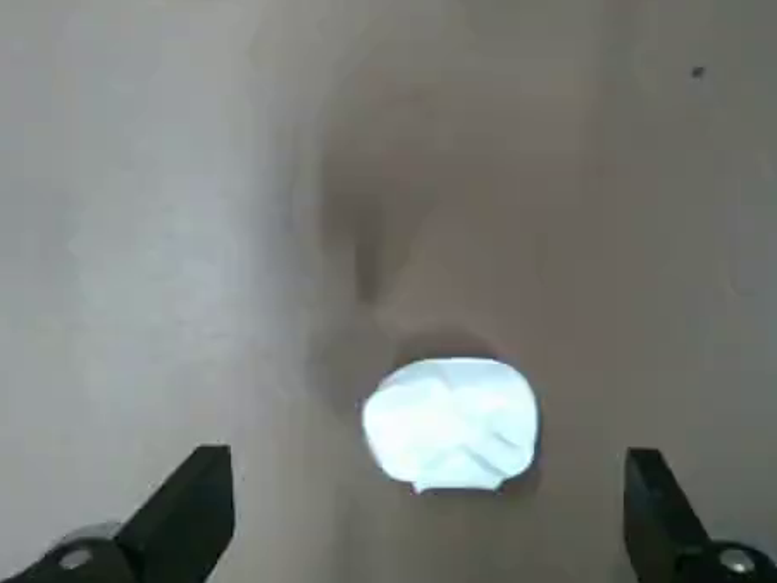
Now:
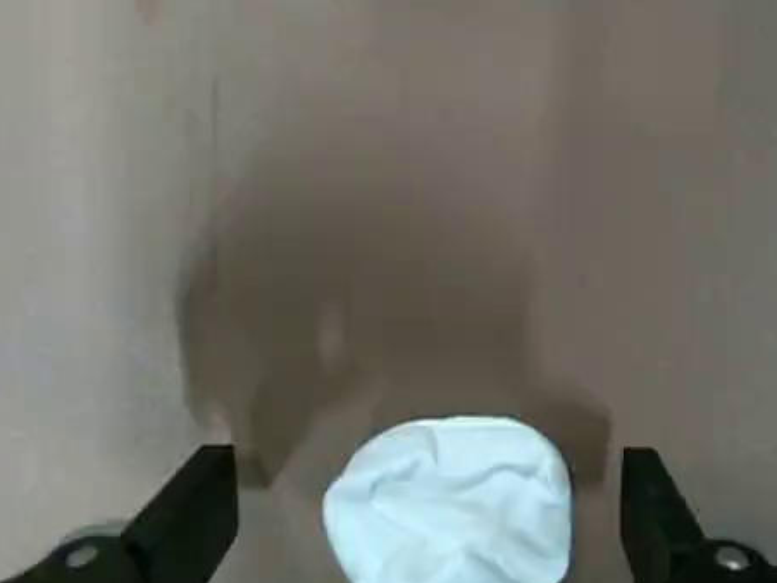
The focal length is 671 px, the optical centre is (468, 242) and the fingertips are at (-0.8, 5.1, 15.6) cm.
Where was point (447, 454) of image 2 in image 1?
[450, 382]
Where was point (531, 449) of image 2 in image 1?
[510, 380]
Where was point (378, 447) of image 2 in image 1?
[401, 376]
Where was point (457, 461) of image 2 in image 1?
[457, 387]
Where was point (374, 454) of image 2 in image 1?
[399, 379]
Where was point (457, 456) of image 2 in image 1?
[457, 383]
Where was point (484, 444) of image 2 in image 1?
[477, 376]
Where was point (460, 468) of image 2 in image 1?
[459, 391]
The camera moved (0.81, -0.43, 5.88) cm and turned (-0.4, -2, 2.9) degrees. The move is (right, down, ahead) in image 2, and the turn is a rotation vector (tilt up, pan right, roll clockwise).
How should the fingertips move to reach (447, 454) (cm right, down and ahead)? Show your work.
Match in image 1: (450, 382)
Lens distortion: small
Corrected for the turn = (450, 382) rotated by (0.4, 2, -2.9) degrees = (480, 377)
Parallax in y = 377 − 454 = -77 px
Pixels from centre = 377 − 242 = 135 px
Depth = (focal length × move down − pixels from centre × move ahead) / parallax = (671 × (-0.43) − 135 × 5.88) / (-77) = (-288.53 − 793.8) / (-77) = -1082.33 / (-77) = 14.1 cm
Right of the camera = (x − centre x) × depth / focal length = (447 − 468) × 14.1 / 671 = -0.4 cm
Down from the camera = (y − centre y) × depth / focal length = (454 − 242) × 14.1 / 671 = 4.5 cm
Offset = (right, down, depth) − fingertips = (-0.4, 4.5, 14.1) − (-0.8, 5.1, 15.6) = (0.4, -0.6, -1.5) cm
Is that point where the fingertips would close? yes
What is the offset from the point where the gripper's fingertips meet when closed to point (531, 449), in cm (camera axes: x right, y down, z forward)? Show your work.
Match in image 1: (510, 380)
Lens distortion: small
Corrected for the turn = (510, 380) rotated by (0.4, 2, -2.9) degrees = (540, 373)
Parallax in y = 373 − 449 = -76 px
Pixels from centre = 373 − 242 = 131 px
Depth = (focal length × move down − pixels from centre × move ahead) / parallax = (671 × (-0.43) − 131 × 5.88) / (-76) = (-288.53 − 770.28) / (-76) = -1058.81 / (-76) = 13.9 cm
Right of the camera = (x − centre x) × depth / focal length = (531 − 468) × 13.9 / 671 = 1.3 cm
Down from the camera = (y − centre y) × depth / focal length = (449 − 242) × 13.9 / 671 = 4.3 cm
Offset = (right, down, depth) − fingertips = (1.3, 4.3, 13.9) − (-0.8, 5.1, 15.6) = (2.1, -0.8, -1.7) cm
Is that point where the fingertips would close? maybe
